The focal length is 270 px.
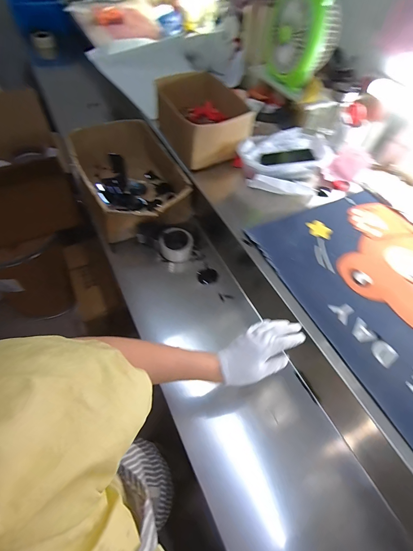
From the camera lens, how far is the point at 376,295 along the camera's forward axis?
0.60 meters

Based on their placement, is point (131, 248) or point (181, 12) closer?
point (131, 248)

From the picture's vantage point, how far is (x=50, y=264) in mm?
1213

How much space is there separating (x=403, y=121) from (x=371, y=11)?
313 mm

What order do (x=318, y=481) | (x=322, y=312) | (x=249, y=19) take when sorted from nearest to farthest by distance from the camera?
(x=322, y=312)
(x=318, y=481)
(x=249, y=19)

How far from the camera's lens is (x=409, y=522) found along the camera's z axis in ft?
1.99

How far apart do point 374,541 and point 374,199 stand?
87.3 centimetres

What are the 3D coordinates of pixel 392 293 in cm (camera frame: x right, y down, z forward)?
(41.3, 4.0, 60.5)

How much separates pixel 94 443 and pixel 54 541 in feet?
0.15

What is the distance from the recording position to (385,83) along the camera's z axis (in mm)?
796

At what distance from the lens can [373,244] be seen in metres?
0.69

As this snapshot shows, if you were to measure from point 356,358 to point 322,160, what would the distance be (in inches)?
23.02

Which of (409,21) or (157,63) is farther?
(157,63)

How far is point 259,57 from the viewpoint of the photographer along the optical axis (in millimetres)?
1027

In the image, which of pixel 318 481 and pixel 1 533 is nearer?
pixel 1 533

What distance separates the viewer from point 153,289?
0.78 m

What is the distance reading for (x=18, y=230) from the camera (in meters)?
1.21

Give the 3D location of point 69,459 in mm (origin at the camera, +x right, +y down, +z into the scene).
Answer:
(-70, 94, 139)

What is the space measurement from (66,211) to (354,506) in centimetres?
151.1

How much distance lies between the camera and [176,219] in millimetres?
850

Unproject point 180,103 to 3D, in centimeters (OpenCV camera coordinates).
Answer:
(-9.0, -59.8, 94.4)

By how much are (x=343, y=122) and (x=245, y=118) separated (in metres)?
0.33

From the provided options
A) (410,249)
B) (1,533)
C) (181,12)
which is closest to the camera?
(1,533)
